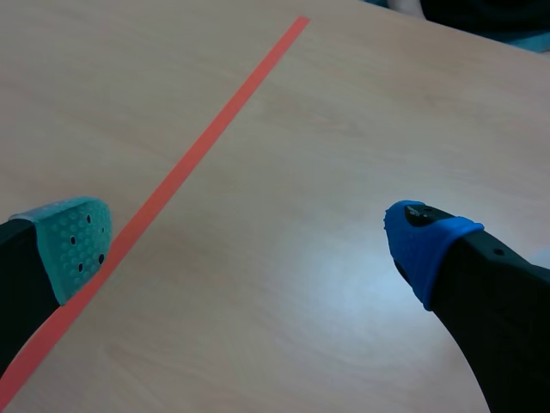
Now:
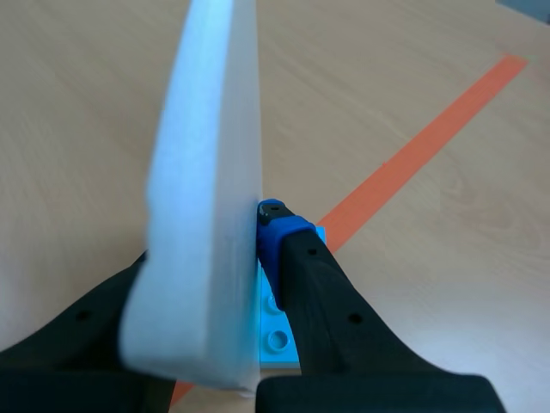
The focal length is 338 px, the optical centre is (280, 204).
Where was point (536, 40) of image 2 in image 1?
[315, 4]
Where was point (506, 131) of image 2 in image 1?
[298, 64]
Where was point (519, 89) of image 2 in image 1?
[305, 38]
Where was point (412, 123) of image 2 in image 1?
[245, 72]
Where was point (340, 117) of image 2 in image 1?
[203, 79]
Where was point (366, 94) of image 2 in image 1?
[216, 62]
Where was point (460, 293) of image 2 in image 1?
[277, 146]
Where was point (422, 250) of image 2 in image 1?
[257, 133]
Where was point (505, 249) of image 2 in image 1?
[298, 122]
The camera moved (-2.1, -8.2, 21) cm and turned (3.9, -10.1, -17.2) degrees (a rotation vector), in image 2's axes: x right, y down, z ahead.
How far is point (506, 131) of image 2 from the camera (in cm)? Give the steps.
In image 1: (298, 64)
Lens distortion: small
Corrected for the turn = (298, 64) rotated by (-3.9, 10.1, 17.2) degrees = (395, 106)
Parallax in x = 395 - 506 = -111 px
Pixels from centre = 395 - 280 = 115 px
Depth = (focal length * move right - pixels from centre * move ahead) / parallax = (338 * (-2.1) - 115 * 21) / (-111) = (-709.8 - 2415) / (-111) = -3124.8 / (-111) = 28.2 cm
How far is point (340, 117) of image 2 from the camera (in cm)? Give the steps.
In image 1: (203, 79)
Lens distortion: small
Corrected for the turn = (203, 79) rotated by (-3.9, 10.1, 17.2) degrees = (299, 98)
Parallax in x = 299 - 340 = -41 px
Pixels from centre = 299 - 280 = 19 px
Depth = (focal length * move right - pixels from centre * move ahead) / parallax = (338 * (-2.1) - 19 * 21) / (-41) = (-709.8 - 399) / (-41) = -1108.8 / (-41) = 27.0 cm
